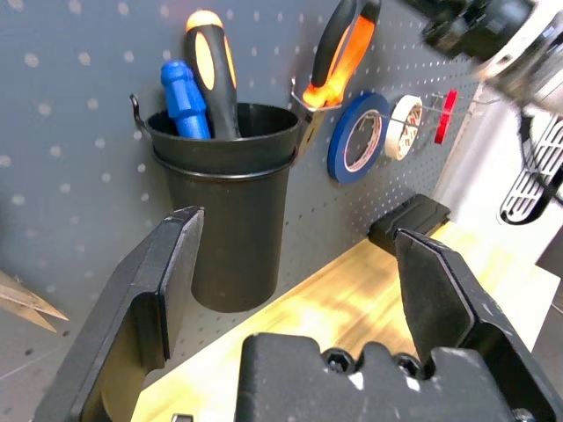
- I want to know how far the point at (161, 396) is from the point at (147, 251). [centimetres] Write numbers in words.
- thirty-six centimetres
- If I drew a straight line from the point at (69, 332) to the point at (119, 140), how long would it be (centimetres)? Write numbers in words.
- fifteen centimetres
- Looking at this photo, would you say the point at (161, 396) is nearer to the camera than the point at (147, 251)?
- no
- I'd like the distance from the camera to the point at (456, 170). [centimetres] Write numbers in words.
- one hundred three centimetres
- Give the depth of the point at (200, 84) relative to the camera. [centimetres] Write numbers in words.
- twenty-one centimetres
